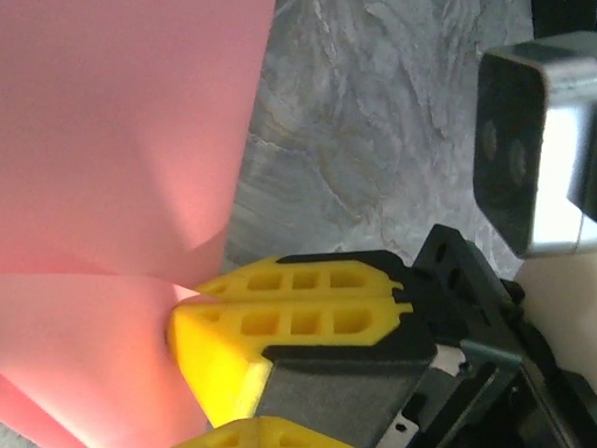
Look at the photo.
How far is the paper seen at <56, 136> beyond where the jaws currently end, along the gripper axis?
36 mm
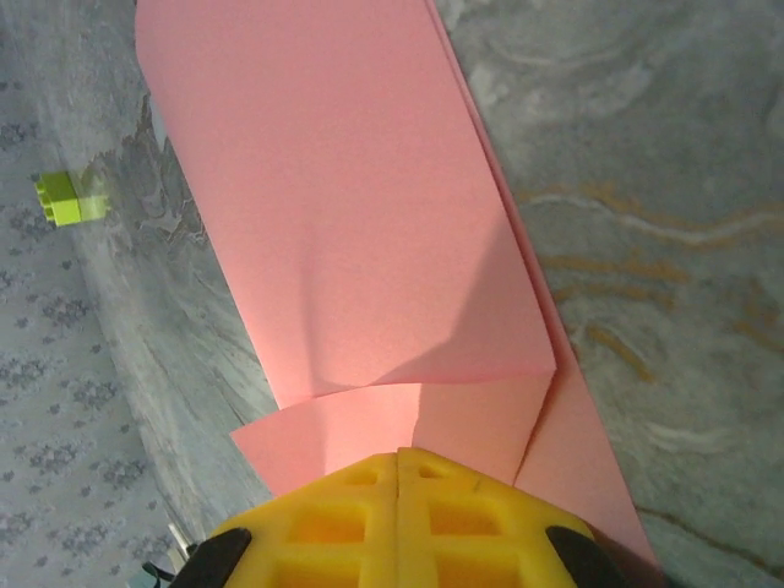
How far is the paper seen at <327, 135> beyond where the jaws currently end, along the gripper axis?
19 mm
